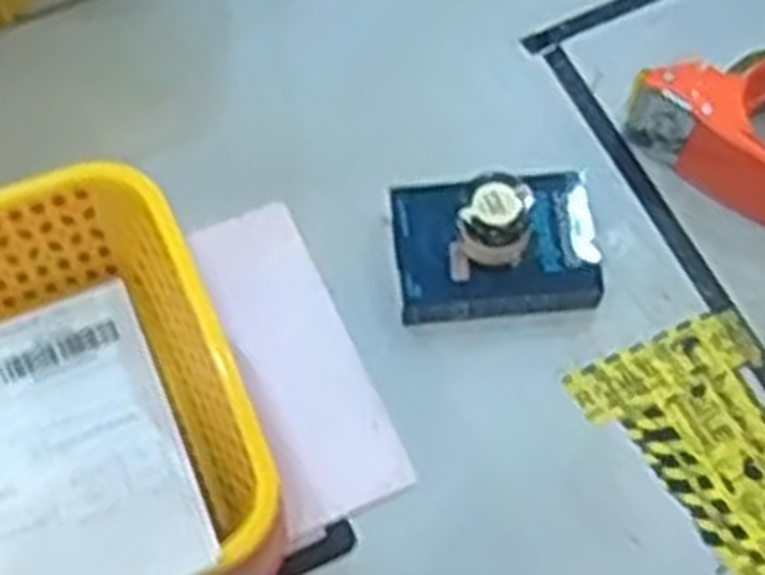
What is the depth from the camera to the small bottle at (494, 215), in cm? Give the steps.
Edge pixels: (494, 173), (494, 268)
Physical span parallel to the image plane ≈ 5.6 cm
Apparent span = 268 - 173 = 95 px
Focal length ≈ 1250 px
Distance = focal length · physical span / apparent span = 1250 · 5.6 / 95 = 73.7 cm
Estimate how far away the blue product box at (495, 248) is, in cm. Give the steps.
Edge pixels: (393, 250), (601, 250)
Physical span parallel to the image plane ≈ 12.9 cm
Apparent span = 601 - 393 = 208 px
Distance = focal length · physical span / apparent span = 1250 · 12.9 / 208 = 77.5 cm
